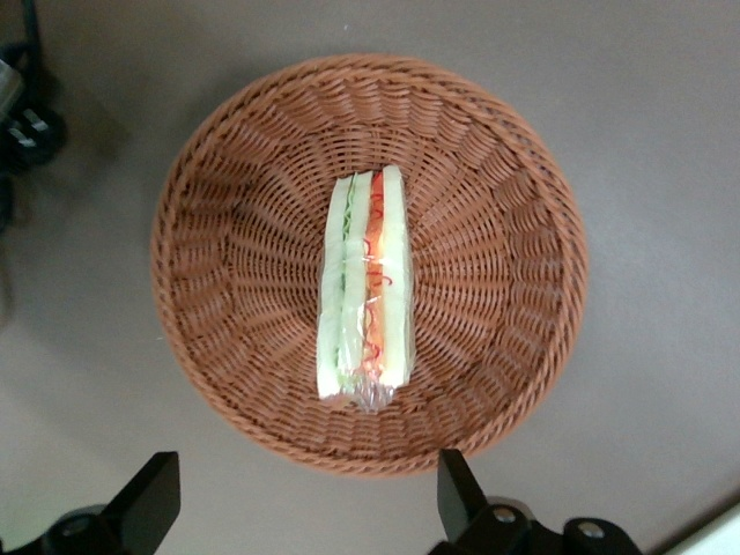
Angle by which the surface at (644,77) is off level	0°
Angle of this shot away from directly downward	15°
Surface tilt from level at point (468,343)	2°
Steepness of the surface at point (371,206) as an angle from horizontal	44°
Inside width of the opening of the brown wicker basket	27.1 centimetres
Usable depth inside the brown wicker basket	4.7 centimetres
